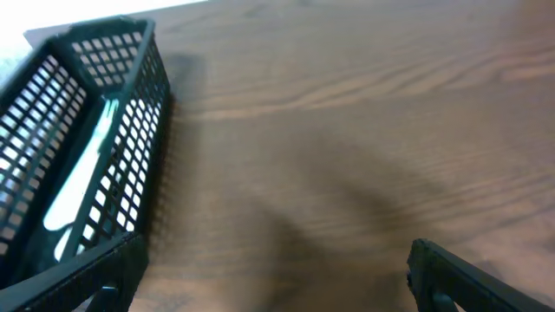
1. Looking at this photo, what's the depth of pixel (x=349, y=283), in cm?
Approximately 19.5 cm
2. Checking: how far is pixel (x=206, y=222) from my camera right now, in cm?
Approximately 23.8 cm
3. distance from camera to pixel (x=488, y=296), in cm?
Approximately 6.2 cm
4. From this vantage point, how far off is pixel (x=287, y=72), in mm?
Approximately 358 mm
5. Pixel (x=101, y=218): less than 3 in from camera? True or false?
False
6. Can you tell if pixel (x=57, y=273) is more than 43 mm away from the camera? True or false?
True
